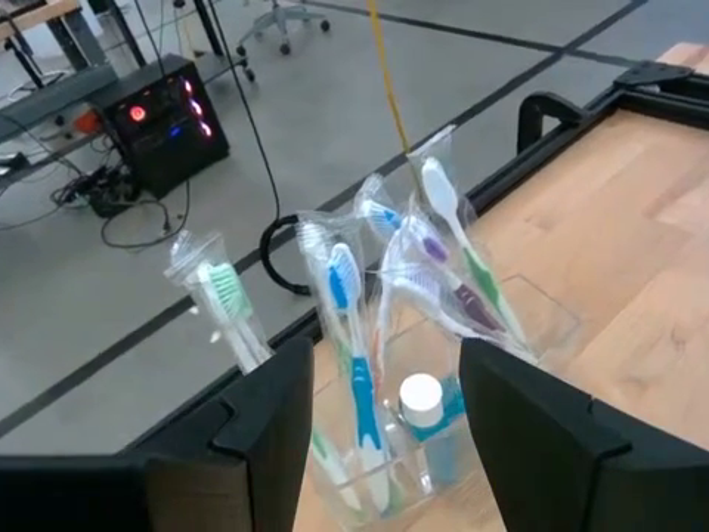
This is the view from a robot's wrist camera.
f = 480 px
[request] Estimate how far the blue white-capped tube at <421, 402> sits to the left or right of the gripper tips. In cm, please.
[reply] 3.2 cm to the right
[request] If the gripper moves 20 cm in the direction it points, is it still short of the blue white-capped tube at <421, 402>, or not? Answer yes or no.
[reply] No
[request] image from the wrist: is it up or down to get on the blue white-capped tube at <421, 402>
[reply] Down
